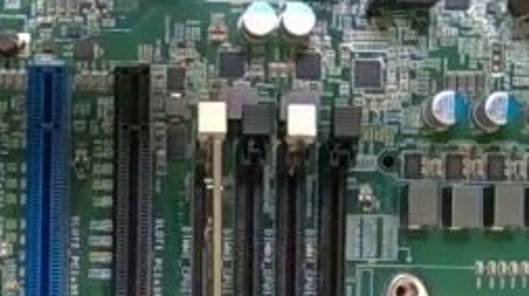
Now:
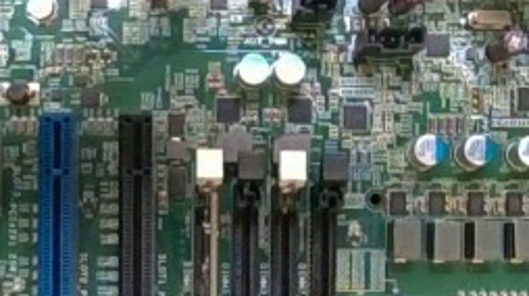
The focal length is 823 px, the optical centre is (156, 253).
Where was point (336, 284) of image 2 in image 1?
[345, 252]
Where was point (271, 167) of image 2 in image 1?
[278, 126]
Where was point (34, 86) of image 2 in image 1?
[24, 37]
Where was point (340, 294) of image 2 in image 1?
[350, 263]
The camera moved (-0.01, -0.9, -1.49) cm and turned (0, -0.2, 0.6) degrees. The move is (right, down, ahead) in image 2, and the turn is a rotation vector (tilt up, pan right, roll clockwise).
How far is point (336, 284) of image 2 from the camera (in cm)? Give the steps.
Same point in image 1: (345, 252)
Lens distortion: small
Corrected for the turn = (345, 252) rotated by (0, 0.2, -0.6) degrees = (348, 250)
Shift in y = 250 - 284 = -34 px
Pixels from centre = 250 - 253 = -3 px
Depth = (focal length · move down - pixels from centre · move ahead) / shift = (823 · (-0.9) - (-3) · (-1.49)) / (-34) = (-740.7 - 4.47) / (-34) = -745.17 / (-34) = 21.9 cm
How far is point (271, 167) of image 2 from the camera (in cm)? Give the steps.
Same point in image 1: (278, 126)
Lens distortion: small
Corrected for the turn = (278, 126) rotated by (0, 0.2, -0.6) degrees = (280, 125)
Shift in y = 125 - 167 = -42 px
Pixels from centre = 125 - 253 = -128 px
Depth = (focal length · move down - pixels from centre · move ahead) / shift = (823 · (-0.9) - (-128) · (-1.49)) / (-42) = (-740.7 - 190.72) / (-42) = -931.42 / (-42) = 22.2 cm
